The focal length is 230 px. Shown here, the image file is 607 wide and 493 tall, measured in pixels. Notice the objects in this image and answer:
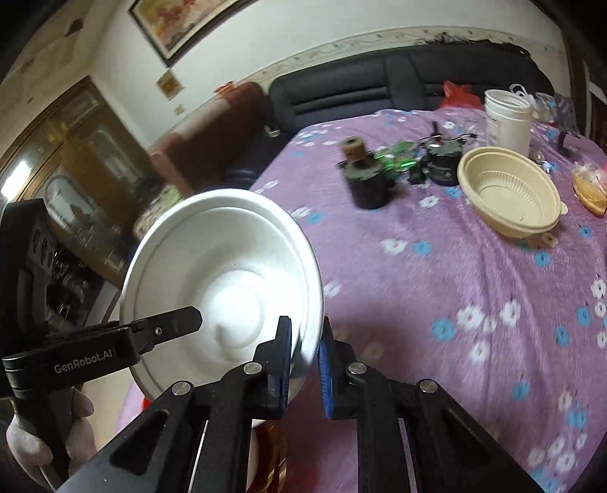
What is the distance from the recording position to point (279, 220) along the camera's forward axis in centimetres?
12.5

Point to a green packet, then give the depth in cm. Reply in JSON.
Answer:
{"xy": [398, 157], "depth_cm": 30.5}

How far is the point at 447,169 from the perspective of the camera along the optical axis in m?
0.25

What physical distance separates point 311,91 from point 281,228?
1.44m

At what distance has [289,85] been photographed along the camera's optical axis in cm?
118.3

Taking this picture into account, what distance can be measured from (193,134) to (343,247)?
1.23 metres

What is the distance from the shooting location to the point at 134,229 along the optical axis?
6.940ft

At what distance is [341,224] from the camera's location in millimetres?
310

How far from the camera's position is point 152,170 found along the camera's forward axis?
2571 millimetres

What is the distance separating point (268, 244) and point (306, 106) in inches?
56.58

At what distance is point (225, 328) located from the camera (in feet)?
0.53

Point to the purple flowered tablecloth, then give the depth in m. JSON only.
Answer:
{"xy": [435, 288], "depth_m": 0.204}

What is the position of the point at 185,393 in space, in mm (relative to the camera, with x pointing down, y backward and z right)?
(44, -62, -38)

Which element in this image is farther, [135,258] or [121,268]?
[121,268]

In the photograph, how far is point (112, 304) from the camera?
226.2cm

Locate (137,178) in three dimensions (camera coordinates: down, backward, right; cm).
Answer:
(-111.3, -241.6, -216.5)

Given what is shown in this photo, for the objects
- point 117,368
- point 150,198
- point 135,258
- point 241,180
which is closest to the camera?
point 117,368

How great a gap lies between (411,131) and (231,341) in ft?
1.53

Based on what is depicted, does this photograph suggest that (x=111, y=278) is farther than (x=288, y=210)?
Yes

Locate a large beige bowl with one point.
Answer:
[508, 193]

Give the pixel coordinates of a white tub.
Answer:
[507, 118]
